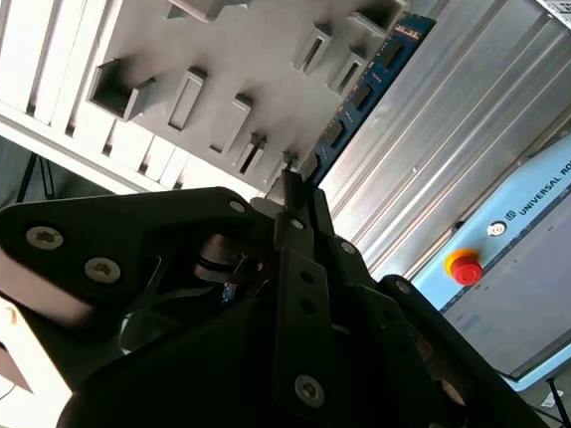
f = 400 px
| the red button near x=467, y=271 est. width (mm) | 26 |
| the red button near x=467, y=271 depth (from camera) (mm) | 392 |
